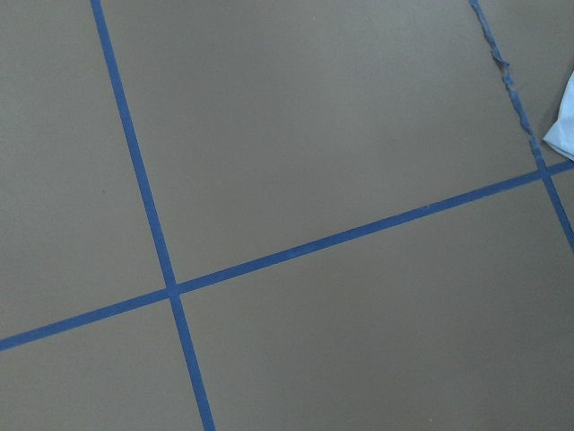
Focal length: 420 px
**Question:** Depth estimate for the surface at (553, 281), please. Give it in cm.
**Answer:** It's roughly 42.4 centimeters from the lens.

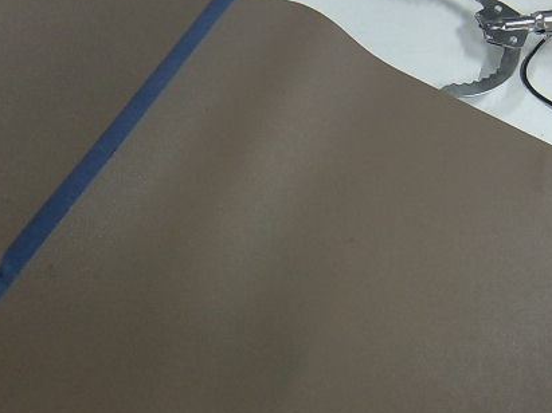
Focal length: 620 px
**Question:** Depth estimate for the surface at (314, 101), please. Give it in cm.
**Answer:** It's roughly 33.4 centimeters from the lens.

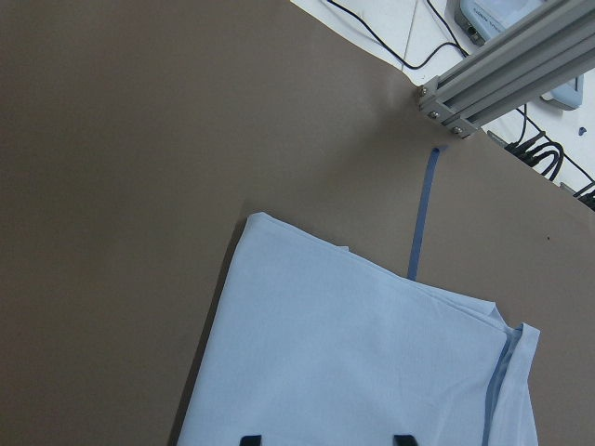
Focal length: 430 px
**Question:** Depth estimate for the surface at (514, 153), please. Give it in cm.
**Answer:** It's roughly 60.8 centimeters from the lens.

